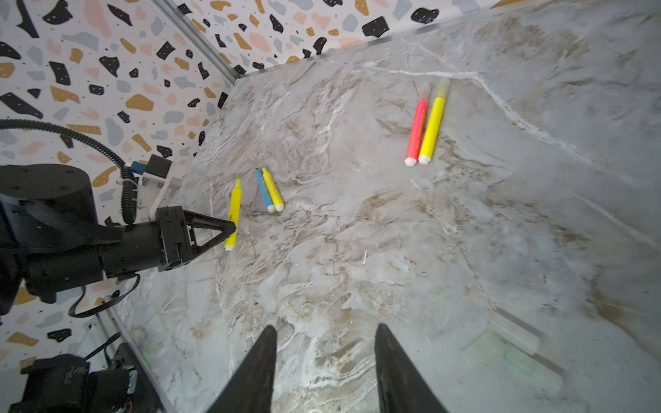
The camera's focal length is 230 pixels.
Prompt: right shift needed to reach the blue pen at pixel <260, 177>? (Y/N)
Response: N.

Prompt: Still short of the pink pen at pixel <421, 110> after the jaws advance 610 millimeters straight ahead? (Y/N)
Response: N.

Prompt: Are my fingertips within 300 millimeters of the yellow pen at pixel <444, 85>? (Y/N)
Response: N.

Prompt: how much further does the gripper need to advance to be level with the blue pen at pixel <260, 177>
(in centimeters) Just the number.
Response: 38.4

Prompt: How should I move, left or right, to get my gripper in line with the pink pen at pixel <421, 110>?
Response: right

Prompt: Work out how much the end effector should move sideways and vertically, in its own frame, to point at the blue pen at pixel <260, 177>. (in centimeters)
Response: 12.7 left; 7.9 down

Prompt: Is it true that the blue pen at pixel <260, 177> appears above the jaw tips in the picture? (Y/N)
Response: Y.

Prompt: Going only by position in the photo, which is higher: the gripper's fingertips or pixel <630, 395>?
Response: The gripper's fingertips.

